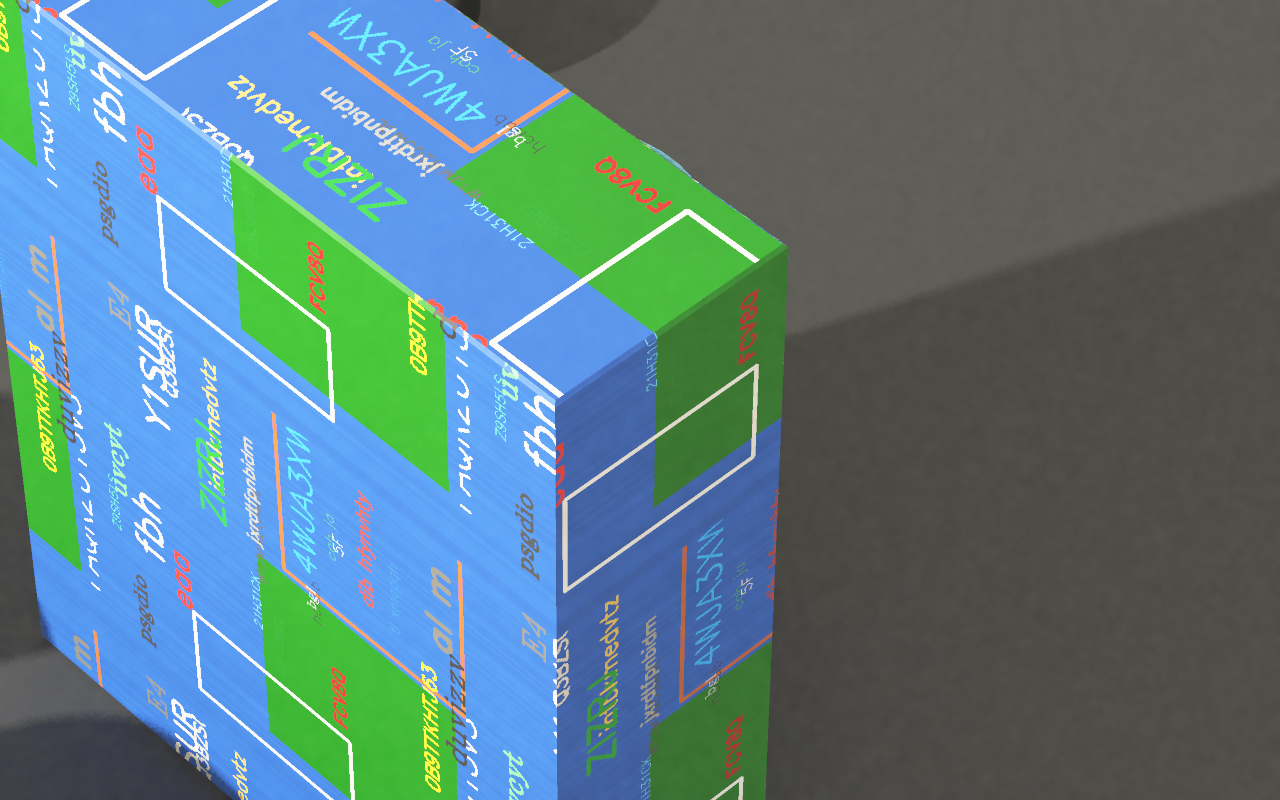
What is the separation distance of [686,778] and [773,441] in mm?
86

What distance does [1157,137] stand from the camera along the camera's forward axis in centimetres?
123.2

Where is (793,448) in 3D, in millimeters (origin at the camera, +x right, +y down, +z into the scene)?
(36, 11, 1158)

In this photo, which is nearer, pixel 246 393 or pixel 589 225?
pixel 589 225

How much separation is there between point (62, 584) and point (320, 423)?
0.504 feet

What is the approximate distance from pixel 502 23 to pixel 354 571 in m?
0.309

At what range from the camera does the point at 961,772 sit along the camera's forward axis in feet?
3.580

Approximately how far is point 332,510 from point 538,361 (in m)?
0.096

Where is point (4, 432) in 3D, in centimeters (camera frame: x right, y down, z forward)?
(-14.9, 0.8, 116.0)

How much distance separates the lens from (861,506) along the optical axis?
45.11 inches

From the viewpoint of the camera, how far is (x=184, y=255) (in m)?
0.963

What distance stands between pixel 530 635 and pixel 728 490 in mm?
47

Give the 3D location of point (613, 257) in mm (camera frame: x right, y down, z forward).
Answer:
(-5, -26, 910)

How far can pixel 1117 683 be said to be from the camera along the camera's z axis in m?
1.109

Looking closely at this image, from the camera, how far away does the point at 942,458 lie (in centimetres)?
115.6

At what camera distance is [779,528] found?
114.1 centimetres

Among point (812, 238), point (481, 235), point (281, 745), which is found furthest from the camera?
point (812, 238)

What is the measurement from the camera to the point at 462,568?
3.098ft

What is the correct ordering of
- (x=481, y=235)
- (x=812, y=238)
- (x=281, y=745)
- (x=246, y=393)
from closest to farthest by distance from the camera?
1. (x=481, y=235)
2. (x=246, y=393)
3. (x=281, y=745)
4. (x=812, y=238)

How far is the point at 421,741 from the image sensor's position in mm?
997

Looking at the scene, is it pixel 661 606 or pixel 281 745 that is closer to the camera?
pixel 661 606
